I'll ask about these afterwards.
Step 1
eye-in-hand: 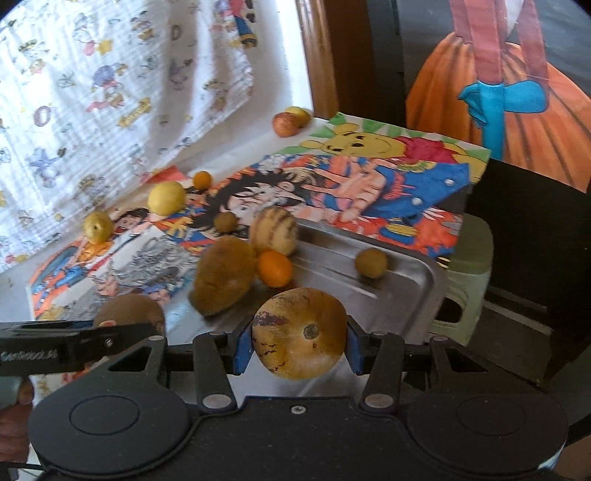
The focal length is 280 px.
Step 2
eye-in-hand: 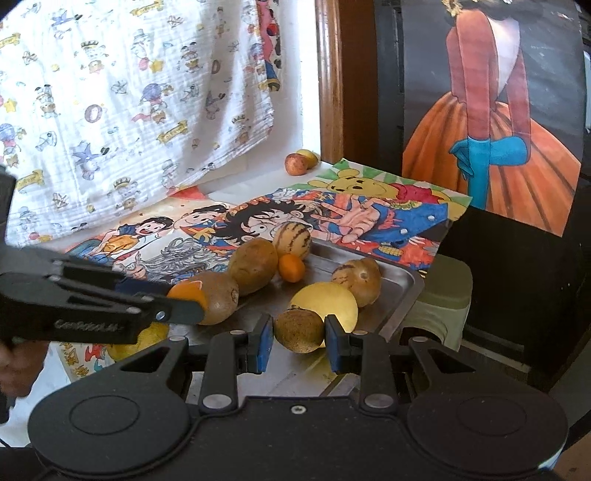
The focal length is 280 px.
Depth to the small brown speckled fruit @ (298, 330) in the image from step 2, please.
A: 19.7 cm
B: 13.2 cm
B
